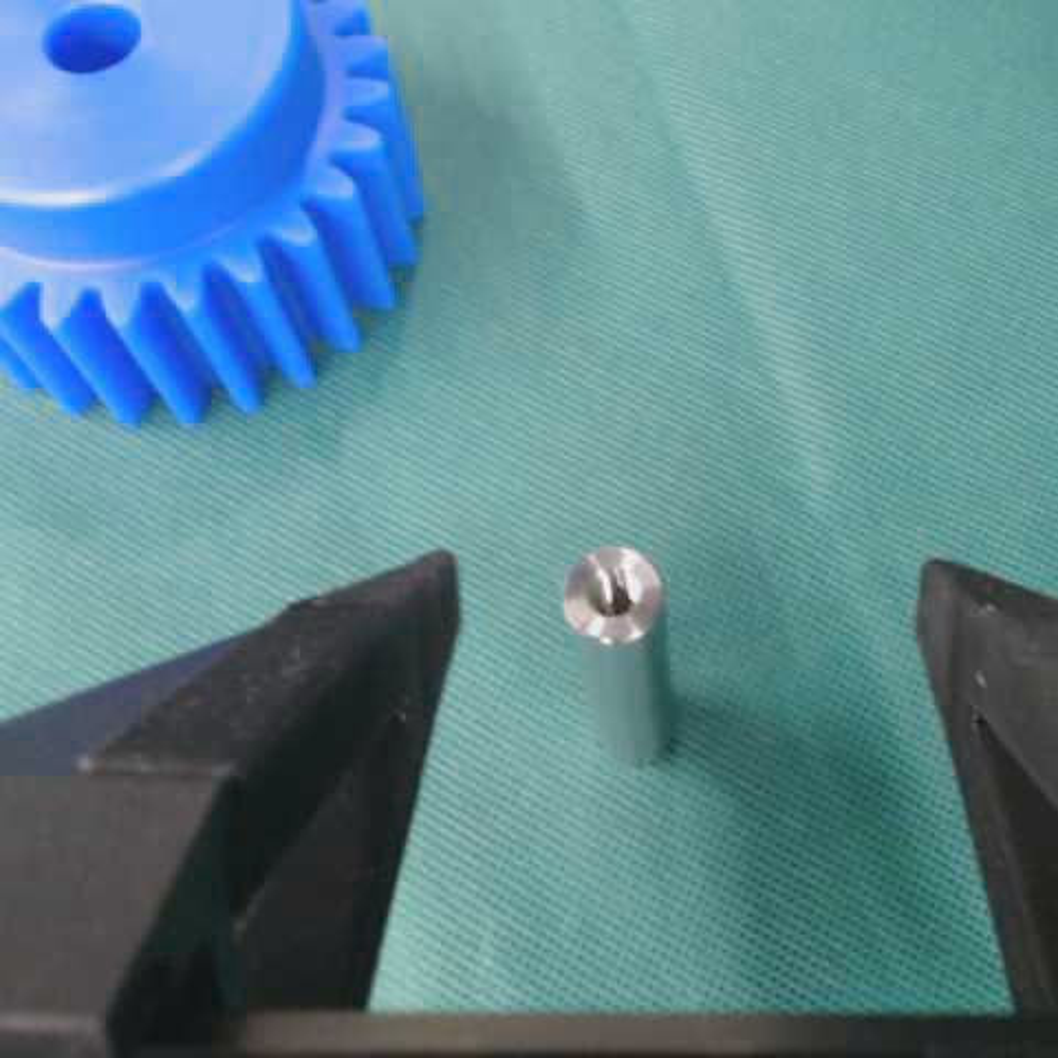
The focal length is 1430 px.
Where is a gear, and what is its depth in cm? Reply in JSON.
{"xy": [201, 199], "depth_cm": 20.1}
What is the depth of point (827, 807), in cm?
20.0
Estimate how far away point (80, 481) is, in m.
0.224
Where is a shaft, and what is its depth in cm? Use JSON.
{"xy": [620, 649], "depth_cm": 16.4}
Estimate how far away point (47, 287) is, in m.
0.203
